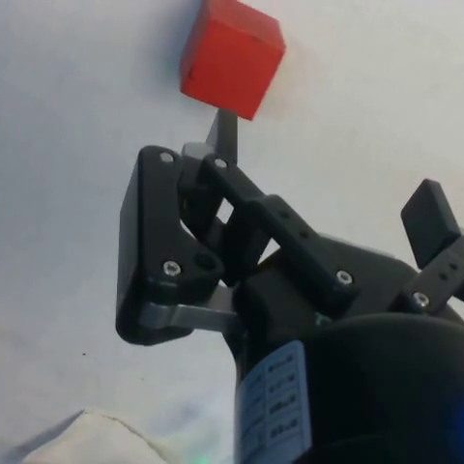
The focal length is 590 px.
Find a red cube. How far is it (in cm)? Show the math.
Pixel: (231, 58)
Opposite edges: (187, 38), (276, 73)
Apparent size = √((276 − 187)² + (73 − 38)²) = 96 px
Actual size ≈ 6.1 cm
Depth = focal length × actual size / apparent size = 590 × 6.1 / 96 = 37.5 cm
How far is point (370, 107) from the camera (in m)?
0.423
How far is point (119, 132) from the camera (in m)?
0.421
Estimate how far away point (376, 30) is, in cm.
38.9
